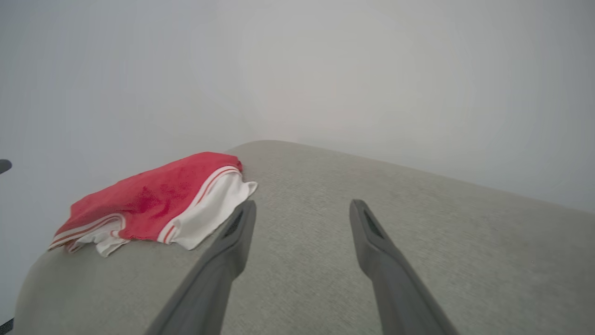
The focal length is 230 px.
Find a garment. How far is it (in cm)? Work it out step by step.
Location: (166, 206)
Edge pixels: (66, 246), (247, 182)
Span in the image = √((247 - 66)² + (246 - 182)²) = 192 px
True span ≈ 28.4 cm
Distance from the camera = focal length × true span / span in the image = 230 × 28.4 / 192 = 34.0 cm
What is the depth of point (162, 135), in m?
0.83
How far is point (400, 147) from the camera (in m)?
0.47
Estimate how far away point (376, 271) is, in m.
0.07
